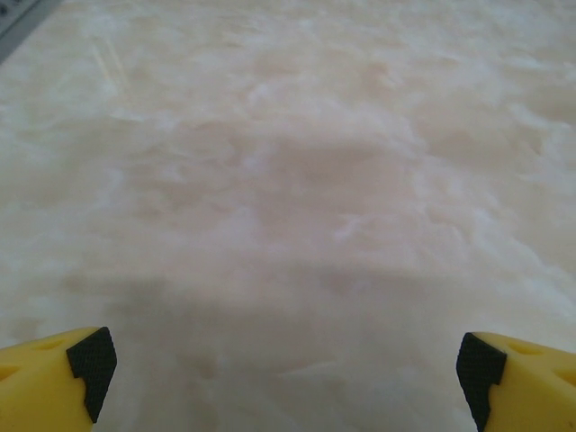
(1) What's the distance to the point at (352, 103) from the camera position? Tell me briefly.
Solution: Roughly 21.0 centimeters from the viewpoint.
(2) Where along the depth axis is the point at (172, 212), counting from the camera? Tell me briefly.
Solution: 16.5 centimeters from the camera.
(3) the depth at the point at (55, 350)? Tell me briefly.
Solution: Around 7.6 centimeters.
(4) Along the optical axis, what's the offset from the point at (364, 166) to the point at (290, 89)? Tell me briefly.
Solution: About 3.5 centimeters.
